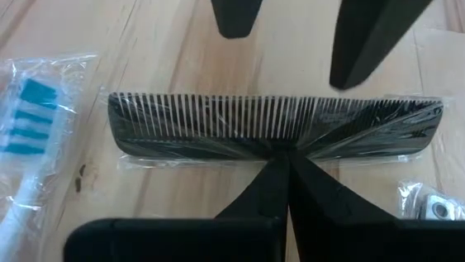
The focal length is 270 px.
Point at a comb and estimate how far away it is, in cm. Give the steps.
Location: (193, 126)
Edges: (111, 124), (435, 131)
Size in the image = √((435 - 111)² + (131 - 124)²) = 324 px
Actual size ≈ 12.8 cm
Distance from the camera = focal length · actual size / size in the image = 270 · 12.8 / 324 = 10.7 cm
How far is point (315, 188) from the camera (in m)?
0.072
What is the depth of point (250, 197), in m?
0.066
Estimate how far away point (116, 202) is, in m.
0.093
